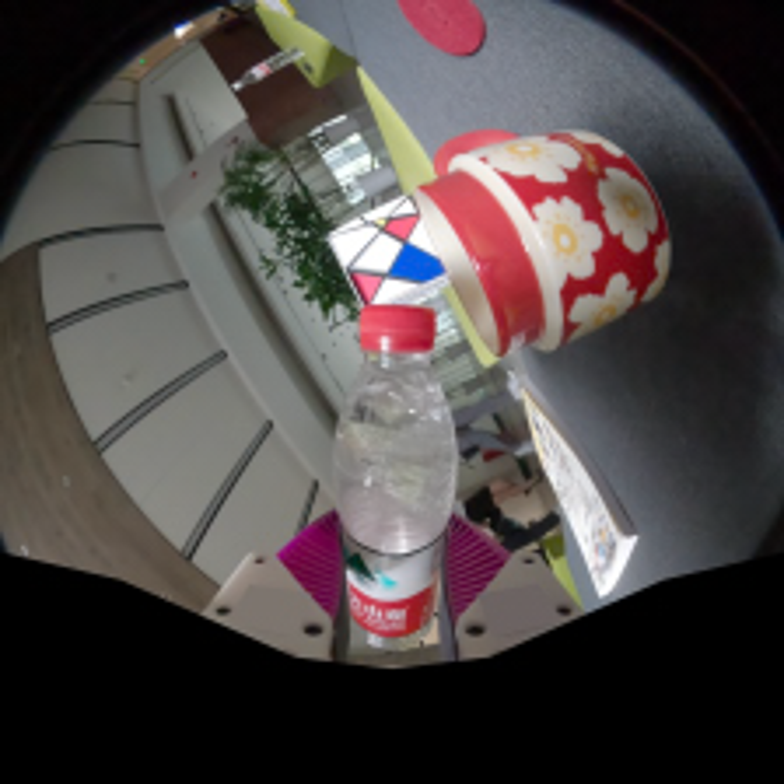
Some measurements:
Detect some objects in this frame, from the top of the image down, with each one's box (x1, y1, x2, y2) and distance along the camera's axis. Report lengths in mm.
- red floral container: [413, 133, 672, 357], 73 mm
- colorful geometric box: [329, 196, 448, 304], 604 mm

